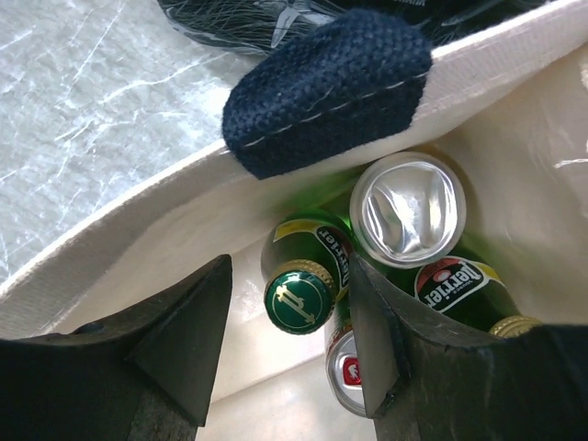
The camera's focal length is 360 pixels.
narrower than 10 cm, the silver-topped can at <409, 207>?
yes
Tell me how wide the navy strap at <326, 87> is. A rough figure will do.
~4 cm
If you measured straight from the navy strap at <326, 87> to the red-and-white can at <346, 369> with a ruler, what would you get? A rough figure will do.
~17 cm
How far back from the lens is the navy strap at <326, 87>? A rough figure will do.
~6 cm
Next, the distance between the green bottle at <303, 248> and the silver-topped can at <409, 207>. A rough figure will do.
~6 cm
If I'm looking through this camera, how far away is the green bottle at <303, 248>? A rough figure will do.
~19 cm
